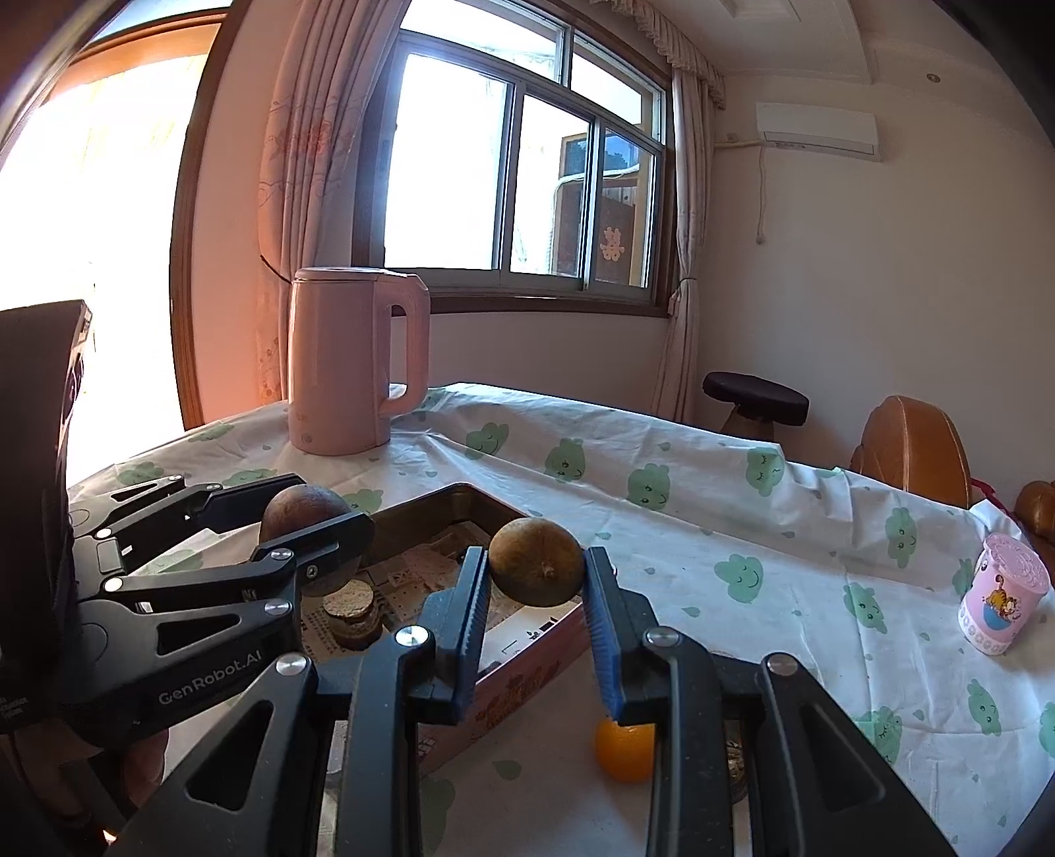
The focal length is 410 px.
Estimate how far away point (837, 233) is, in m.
1.546
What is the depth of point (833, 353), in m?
1.780
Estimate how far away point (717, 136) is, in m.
1.799
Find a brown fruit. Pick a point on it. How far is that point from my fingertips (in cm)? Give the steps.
Where the fingertips would meet: pixel (535, 565), depth ≈ 12.9 cm
Brown fruit: pixel (536, 563), depth ≈ 10.7 cm
Forward = object depth − fingertip depth = 10.7 − 12.9 = -2.2 cm
Right of the fingertips ≈ 0.0 cm
Down from the fingertips ≈ -0.7 cm
Total distance = √(forward² + right² + down²) = √((-2.2)² + 0.0² + (-0.7)²) = 2.3 cm
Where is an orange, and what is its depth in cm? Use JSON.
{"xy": [624, 751], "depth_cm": 14.0}
